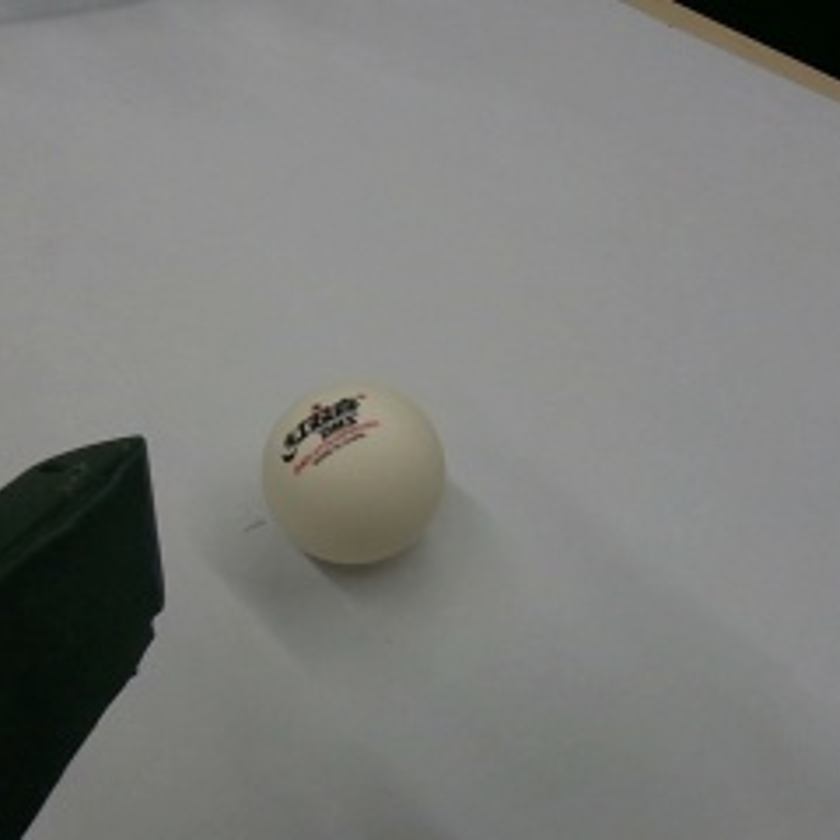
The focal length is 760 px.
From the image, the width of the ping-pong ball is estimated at 36mm.
